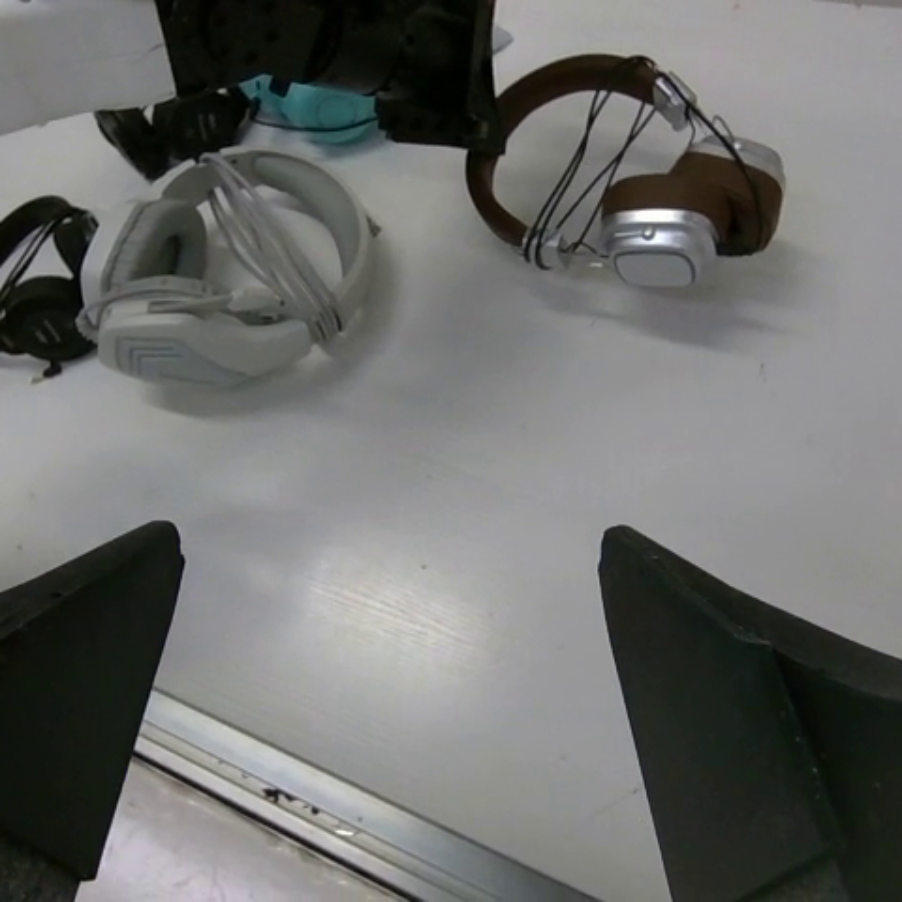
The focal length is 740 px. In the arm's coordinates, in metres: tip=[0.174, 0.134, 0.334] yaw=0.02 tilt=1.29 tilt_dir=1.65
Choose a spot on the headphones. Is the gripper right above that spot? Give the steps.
Headphones: pixel (162, 324)
Where the gripper would land: (521, 693)
Gap right in the picture ≈ -0.213 m
Gap up in the picture ≈ 0.222 m
Picture right, in the arm's axes = (cos(yaw), sin(yaw)) = (cos(0.02), sin(0.02)) = (1.000, 0.020)
Picture up, in the arm's axes = (-sin(yaw), cos(yaw)) = (-0.020, 1.000)
Move = gap right × picture right + gap up × picture up = -0.213 × (1.000, 0.020) + 0.222 × (-0.020, 1.000) = (-0.217, 0.218) m
Goal = tip + move = (0.174, 0.134) + (-0.217, 0.218) = (-0.043, 0.352) m
Length of the move = √((-0.217)² + 0.218²) = 0.308 m
Lined up (within 0.02 m)? 0.308 ≥ 0.02, so no
